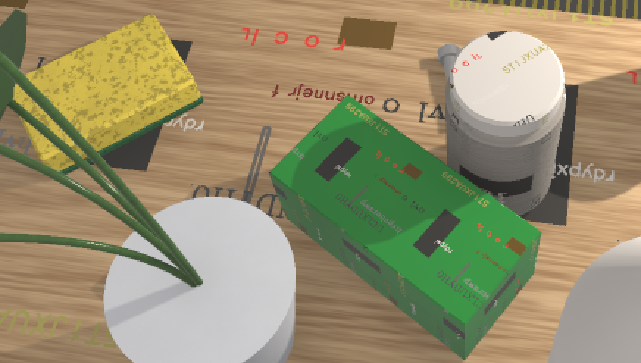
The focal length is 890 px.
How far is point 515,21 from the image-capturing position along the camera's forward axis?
2.085ft

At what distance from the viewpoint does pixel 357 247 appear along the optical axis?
0.511m

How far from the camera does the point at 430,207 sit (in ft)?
1.658

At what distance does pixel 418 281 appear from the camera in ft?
1.597

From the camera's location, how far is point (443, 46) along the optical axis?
2.022 ft

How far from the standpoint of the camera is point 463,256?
48.9cm

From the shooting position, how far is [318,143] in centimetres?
53.5

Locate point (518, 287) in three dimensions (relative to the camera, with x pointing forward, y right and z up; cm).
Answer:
(53.1, 11.8, -6.4)

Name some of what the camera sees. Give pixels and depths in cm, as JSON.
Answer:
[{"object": "box", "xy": [407, 224], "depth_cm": 50.3}, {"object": "jar", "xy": [506, 116], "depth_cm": 46.4}]

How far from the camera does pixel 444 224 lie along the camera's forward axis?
500 mm

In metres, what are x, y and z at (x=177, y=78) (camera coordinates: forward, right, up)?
(0.616, -0.096, 0.070)
